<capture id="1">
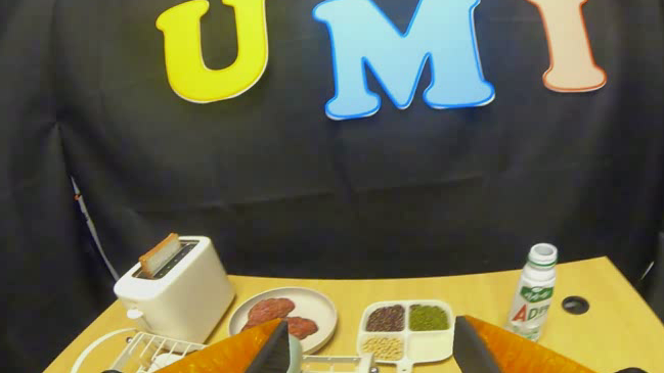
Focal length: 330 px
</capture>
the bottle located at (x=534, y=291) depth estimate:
13.8in
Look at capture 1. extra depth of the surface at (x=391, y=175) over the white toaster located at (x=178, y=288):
8.2in
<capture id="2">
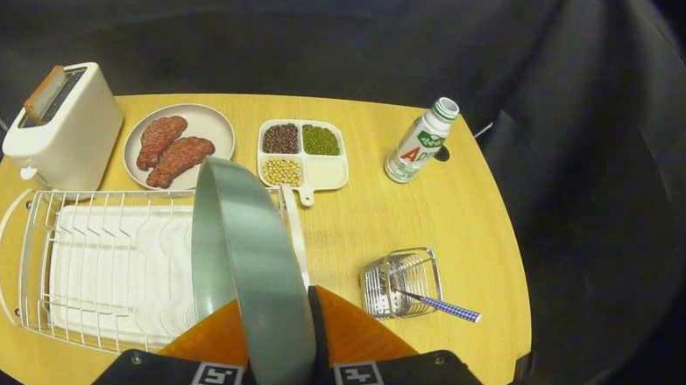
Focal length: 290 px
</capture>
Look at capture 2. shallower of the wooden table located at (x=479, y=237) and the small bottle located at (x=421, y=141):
the small bottle
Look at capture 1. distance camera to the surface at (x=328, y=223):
29.2in
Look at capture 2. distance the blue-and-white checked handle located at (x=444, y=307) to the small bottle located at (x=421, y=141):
10.7in
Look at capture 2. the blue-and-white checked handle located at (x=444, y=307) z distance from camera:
12.2in
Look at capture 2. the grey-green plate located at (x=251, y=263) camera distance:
3.4in
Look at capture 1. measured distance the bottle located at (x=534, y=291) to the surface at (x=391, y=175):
15.9in
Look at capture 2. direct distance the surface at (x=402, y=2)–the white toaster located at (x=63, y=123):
26.6in
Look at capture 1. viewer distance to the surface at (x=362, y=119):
25.9in
